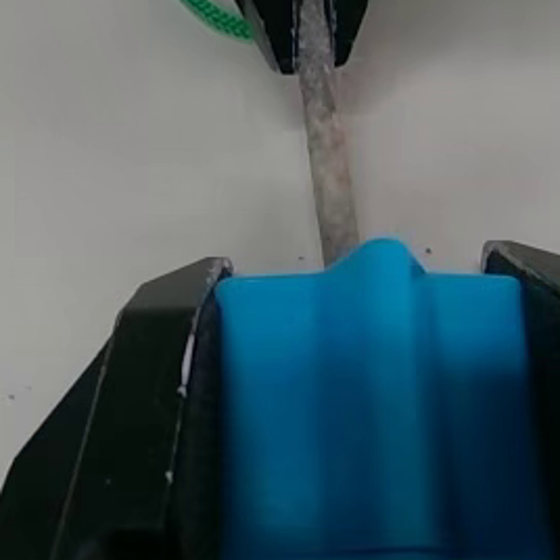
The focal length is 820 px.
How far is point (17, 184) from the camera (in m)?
0.11
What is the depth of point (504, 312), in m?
0.08
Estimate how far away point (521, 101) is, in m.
0.11
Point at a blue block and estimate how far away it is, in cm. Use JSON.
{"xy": [377, 400], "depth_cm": 7.5}
